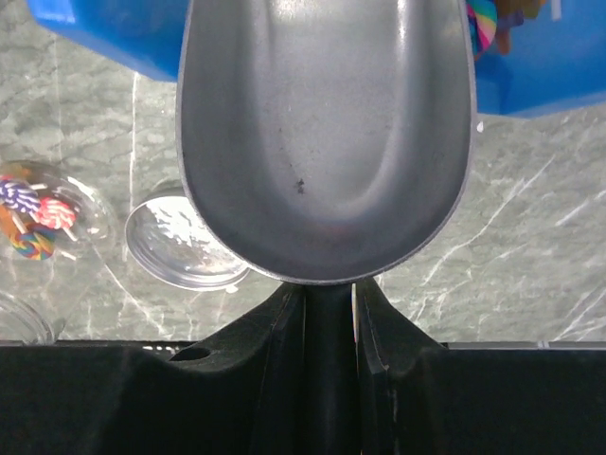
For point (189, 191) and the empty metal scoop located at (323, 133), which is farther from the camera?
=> empty metal scoop located at (323, 133)
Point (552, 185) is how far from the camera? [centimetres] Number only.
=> 24
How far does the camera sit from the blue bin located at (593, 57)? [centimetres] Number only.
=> 11
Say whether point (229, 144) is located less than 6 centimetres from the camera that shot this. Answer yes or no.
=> No
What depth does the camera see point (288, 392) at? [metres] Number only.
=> 0.08
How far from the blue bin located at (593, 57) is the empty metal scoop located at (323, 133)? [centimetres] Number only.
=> 8
